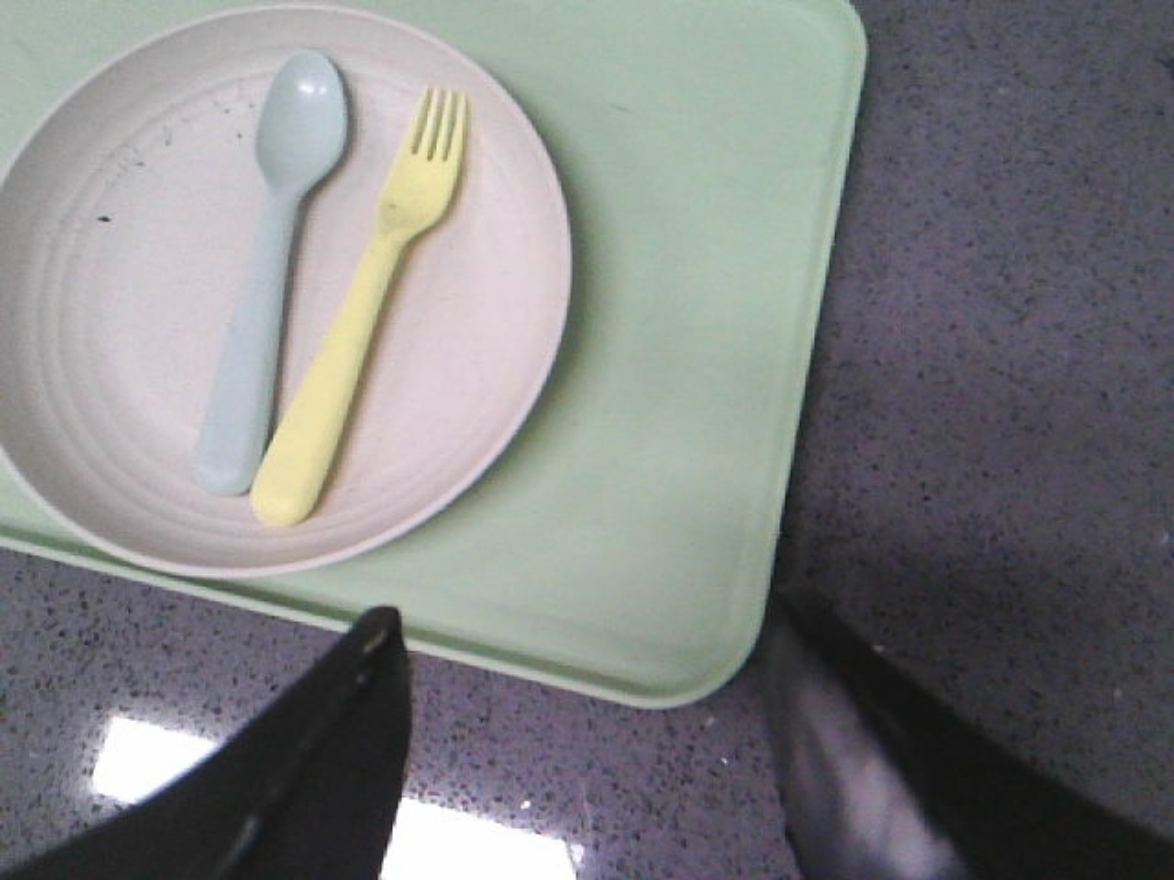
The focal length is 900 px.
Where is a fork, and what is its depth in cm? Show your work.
Pixel: (417, 191)
Endpoints: (272, 523), (460, 93)
Apparent size = √((460 − 272)² + (523 − 93)²) = 469 px
Real size ≈ 16.3 cm
Depth = focal length × real size / apparent size = 900 × 16.3 / 469 = 31.3 cm
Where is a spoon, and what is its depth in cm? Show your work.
Pixel: (303, 114)
Endpoints: (221, 493), (319, 53)
Apparent size = √((319 − 221)² + (493 − 53)²) = 451 px
Real size ≈ 16.1 cm
Depth = focal length × real size / apparent size = 900 × 16.1 / 451 = 32.1 cm
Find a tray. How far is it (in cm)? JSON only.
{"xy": [600, 567], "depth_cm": 29.4}
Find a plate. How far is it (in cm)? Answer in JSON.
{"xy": [132, 193], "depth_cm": 33.0}
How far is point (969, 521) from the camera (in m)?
0.296
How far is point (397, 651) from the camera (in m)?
0.101
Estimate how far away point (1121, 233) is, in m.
0.319
